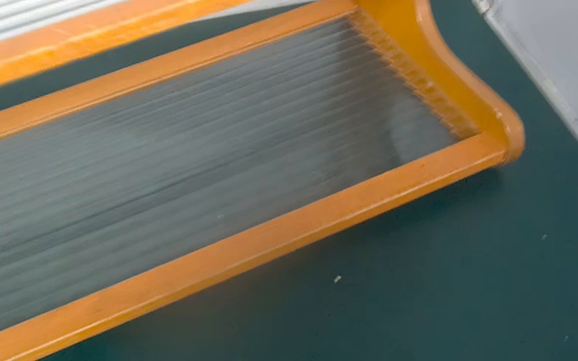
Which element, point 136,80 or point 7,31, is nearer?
point 7,31

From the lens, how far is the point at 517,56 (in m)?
0.456

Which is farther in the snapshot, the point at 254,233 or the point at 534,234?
the point at 534,234

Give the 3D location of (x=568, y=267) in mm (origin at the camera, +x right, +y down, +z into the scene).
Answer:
(160, 47, 335)

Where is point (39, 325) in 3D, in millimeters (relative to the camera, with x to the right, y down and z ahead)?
(-139, 75, 257)

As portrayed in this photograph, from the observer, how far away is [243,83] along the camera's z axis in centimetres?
41.4

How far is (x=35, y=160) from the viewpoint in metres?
0.351

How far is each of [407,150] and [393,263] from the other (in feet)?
0.281

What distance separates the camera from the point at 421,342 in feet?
0.978

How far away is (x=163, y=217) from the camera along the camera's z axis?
1.083 feet

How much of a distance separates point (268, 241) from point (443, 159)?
13.0 centimetres

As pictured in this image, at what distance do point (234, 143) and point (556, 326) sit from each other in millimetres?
221

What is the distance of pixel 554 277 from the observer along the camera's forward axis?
32.9 cm

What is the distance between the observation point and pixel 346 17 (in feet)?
1.527

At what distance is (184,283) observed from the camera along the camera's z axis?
0.283 m

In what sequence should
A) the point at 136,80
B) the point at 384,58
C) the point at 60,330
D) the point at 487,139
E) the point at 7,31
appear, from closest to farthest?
the point at 7,31, the point at 60,330, the point at 487,139, the point at 136,80, the point at 384,58

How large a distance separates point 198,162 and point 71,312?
0.139 m
